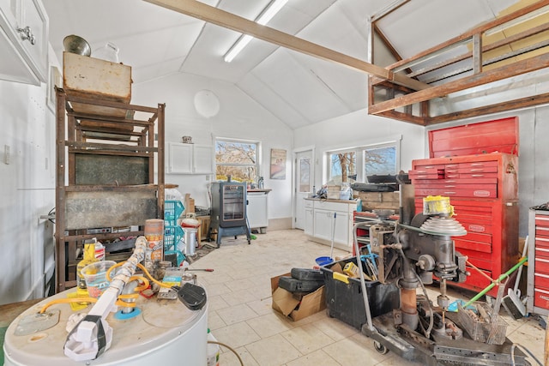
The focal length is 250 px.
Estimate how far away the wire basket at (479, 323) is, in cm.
163.5
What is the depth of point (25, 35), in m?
1.24
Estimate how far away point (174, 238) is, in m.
3.23
